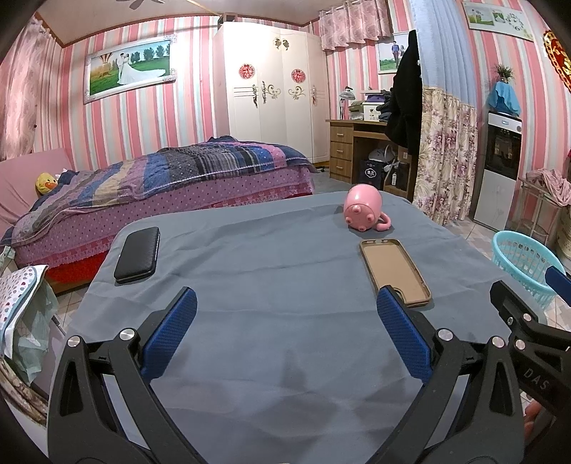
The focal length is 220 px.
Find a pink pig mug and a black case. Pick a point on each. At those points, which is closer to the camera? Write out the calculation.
Pink pig mug: pixel (363, 208), depth ~ 38.4 cm
Black case: pixel (137, 254), depth ~ 33.1 cm
Compare the depths: 33.1 < 38.4
Answer: black case
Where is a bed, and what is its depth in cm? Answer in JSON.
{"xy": [150, 186], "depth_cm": 97.1}
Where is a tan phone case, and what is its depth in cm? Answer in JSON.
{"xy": [393, 270], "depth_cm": 29.2}
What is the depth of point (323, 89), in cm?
280.7
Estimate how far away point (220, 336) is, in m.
0.21
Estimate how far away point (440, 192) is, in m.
1.13
